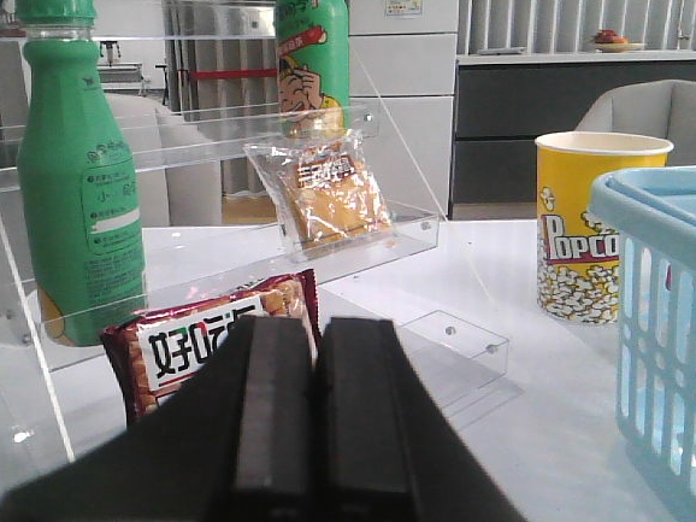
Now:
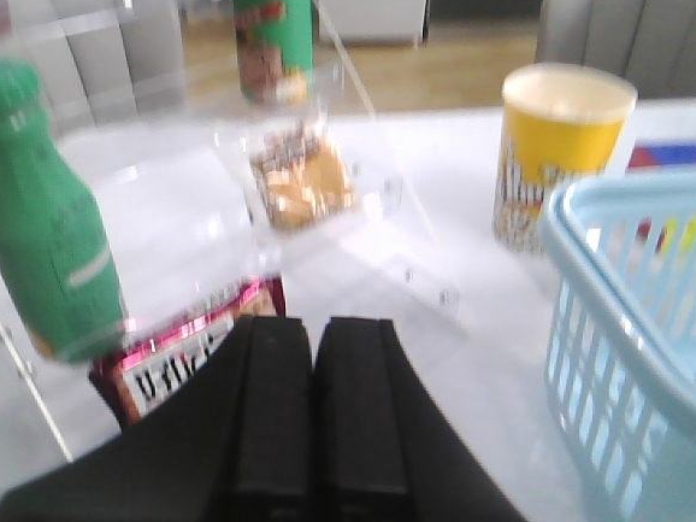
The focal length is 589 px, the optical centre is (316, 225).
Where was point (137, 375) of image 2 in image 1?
[153, 339]
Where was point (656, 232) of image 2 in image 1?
out of view
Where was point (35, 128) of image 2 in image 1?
[85, 56]
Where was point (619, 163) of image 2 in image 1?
hidden
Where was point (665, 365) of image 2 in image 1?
out of view
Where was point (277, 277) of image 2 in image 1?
[309, 272]
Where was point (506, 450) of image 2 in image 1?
[580, 493]
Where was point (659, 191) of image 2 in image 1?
out of view
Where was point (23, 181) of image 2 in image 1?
[66, 108]
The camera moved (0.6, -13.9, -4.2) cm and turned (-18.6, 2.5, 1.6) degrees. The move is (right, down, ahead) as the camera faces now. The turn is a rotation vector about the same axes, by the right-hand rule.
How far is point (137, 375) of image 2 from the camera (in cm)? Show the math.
Same point in image 1: (153, 339)
Lens distortion: small
Corrected for the turn = (153, 339) rotated by (18.6, -2.5, -1.6) degrees = (127, 151)
Shift in y = 151 - 375 = -224 px
Pixels from centre = 151 - 225 = -74 px
Depth = (focal length × move down - pixels from centre × move ahead) / shift = (589 × (-13.9) - (-74) × (-4.2)) / (-224) = (-8187.1 - 310.8) / (-224) = -8497.9 / (-224) = 37.9 cm
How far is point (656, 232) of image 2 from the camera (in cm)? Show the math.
Same point in image 1: out of view, so can't triangulate
Depth by eye ≈ 44.0 cm
